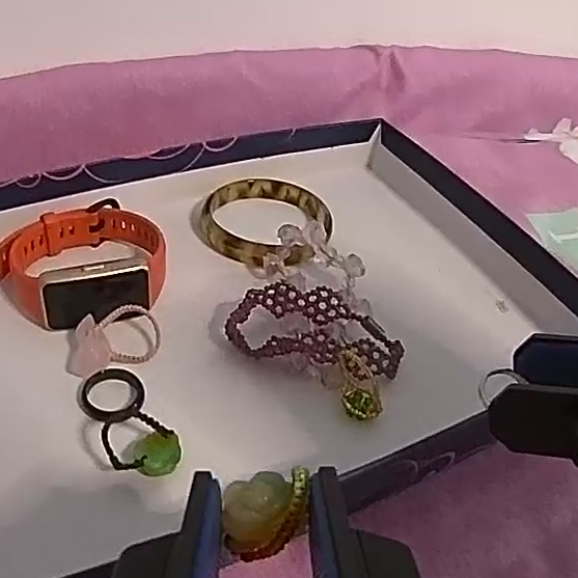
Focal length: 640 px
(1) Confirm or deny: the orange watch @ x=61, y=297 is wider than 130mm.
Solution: no
